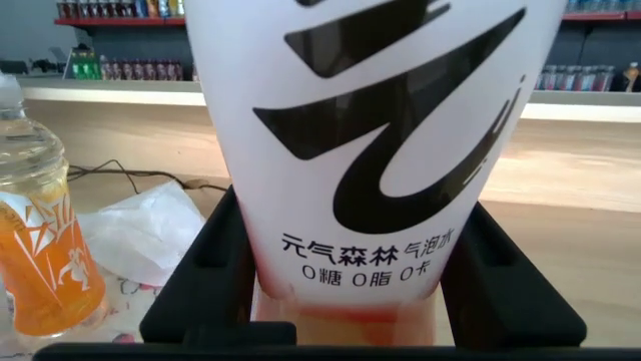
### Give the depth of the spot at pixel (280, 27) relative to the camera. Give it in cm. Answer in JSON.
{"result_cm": 4.5}

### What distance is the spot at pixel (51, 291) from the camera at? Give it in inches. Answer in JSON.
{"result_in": 10.6}

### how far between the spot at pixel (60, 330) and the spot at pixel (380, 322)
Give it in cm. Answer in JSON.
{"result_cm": 32.2}

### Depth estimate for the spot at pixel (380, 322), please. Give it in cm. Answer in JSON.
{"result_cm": 8.8}

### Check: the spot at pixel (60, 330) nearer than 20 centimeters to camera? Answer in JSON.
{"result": false}

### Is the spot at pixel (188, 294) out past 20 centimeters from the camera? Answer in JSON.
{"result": false}

